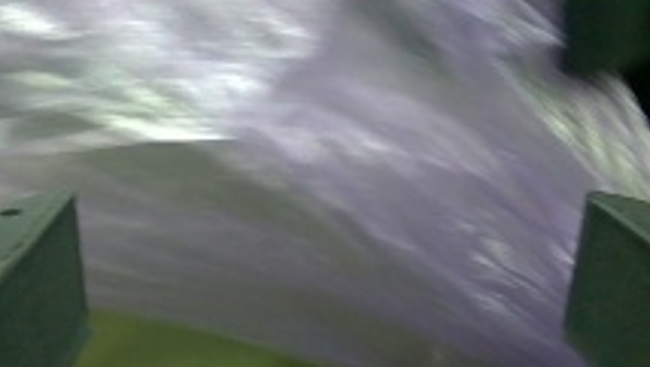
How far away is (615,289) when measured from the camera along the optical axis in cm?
8.7

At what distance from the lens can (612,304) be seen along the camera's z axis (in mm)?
87

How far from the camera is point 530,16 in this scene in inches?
5.95

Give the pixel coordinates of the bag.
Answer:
(238,131)

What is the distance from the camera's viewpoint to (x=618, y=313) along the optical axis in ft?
0.283

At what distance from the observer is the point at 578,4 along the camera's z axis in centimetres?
14.7
